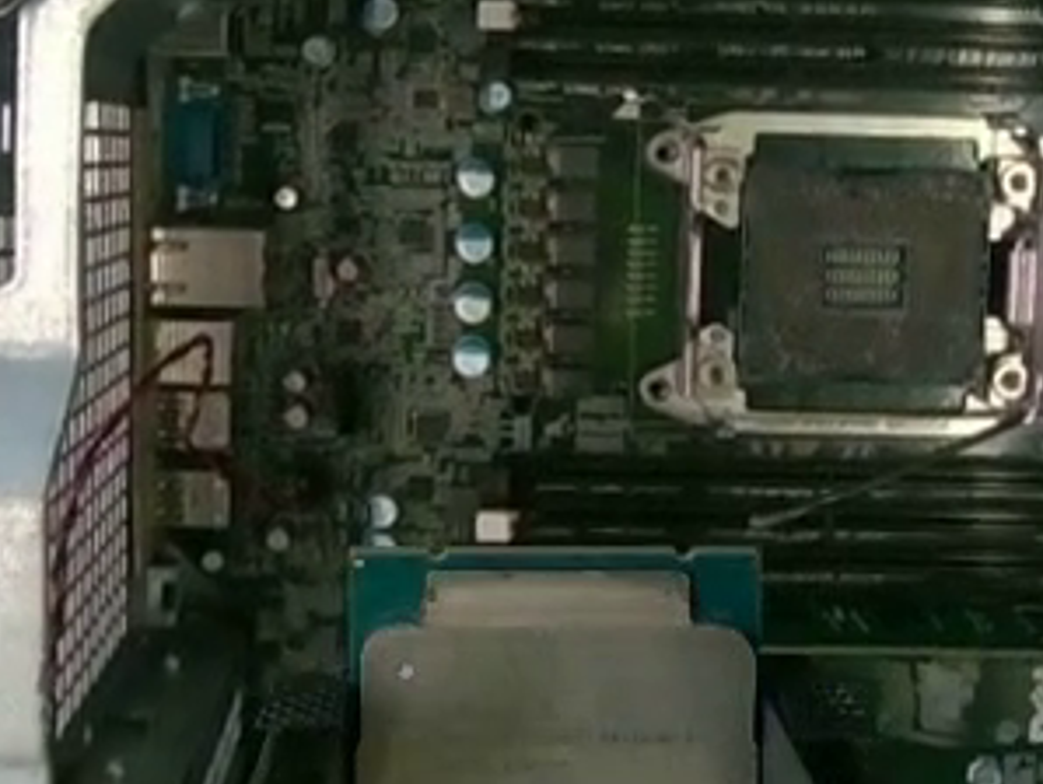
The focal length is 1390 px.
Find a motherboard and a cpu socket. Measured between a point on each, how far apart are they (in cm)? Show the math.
Motherboard: at (953, 253), depth ~ 32.8 cm
Cpu socket: at (862, 243), depth ~ 32.8 cm
Gap across the image ~ 2.2 cm
Depth gap = 32.8 - 32.8 = 0.0 cm
Total distance = sqrt(gap across the image**2 + depth gap**2) = sqrt(2.2**2 + 0.0**2) = 2.2 cm
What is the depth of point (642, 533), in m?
0.325
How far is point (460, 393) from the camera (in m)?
0.329
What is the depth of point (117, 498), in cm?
28.3
